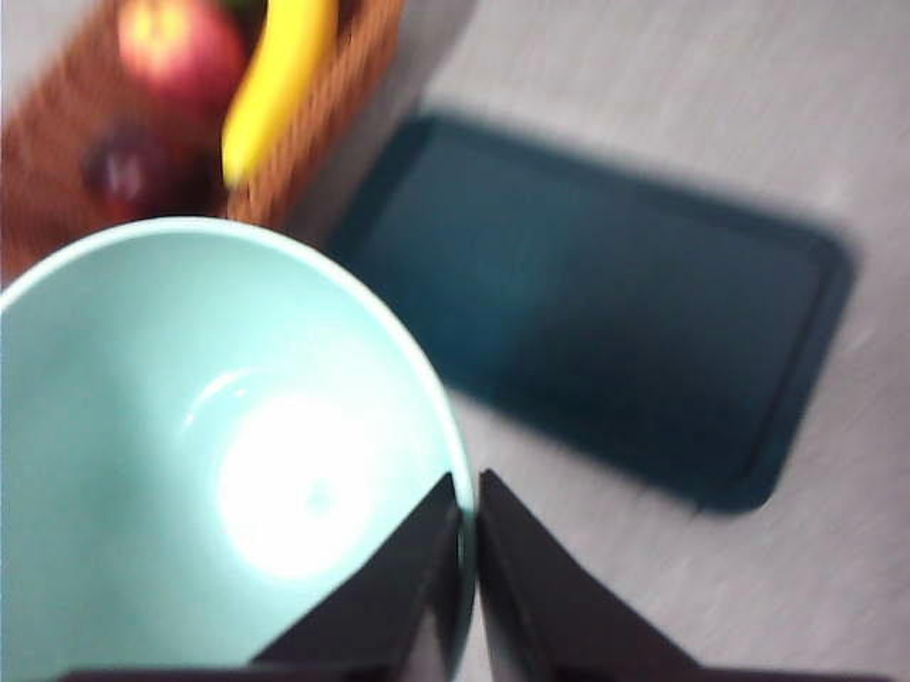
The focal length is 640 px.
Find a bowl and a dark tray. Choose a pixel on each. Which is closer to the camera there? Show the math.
Bowl: pixel (229, 422), depth ≈ 17.0 cm
Dark tray: pixel (649, 318), depth ≈ 33.1 cm
Comparison: 17.0 < 33.1
Answer: bowl
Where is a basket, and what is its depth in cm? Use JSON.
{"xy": [83, 91], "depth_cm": 40.7}
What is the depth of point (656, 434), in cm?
31.1
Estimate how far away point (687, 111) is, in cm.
36.9
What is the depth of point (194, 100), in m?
0.388
